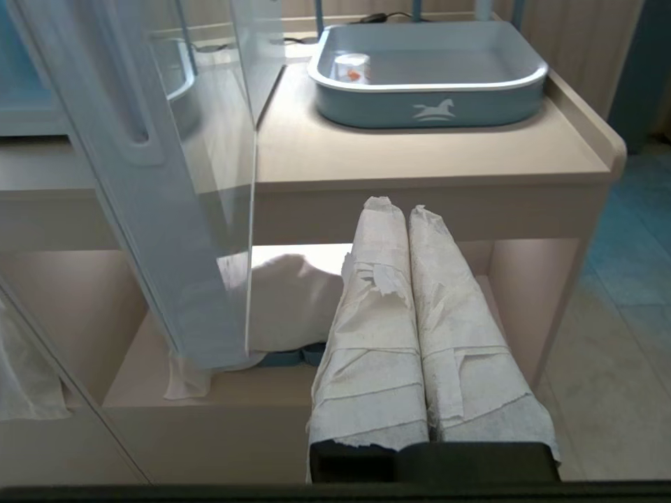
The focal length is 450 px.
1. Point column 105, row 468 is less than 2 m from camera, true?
yes
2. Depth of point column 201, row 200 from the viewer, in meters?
0.243 m from the camera.
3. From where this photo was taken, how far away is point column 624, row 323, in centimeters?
Roughly 142.5 cm from the viewpoint.
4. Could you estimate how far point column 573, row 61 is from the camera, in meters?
It's roughly 1.086 m from the lens.
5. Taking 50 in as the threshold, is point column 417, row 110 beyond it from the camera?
no
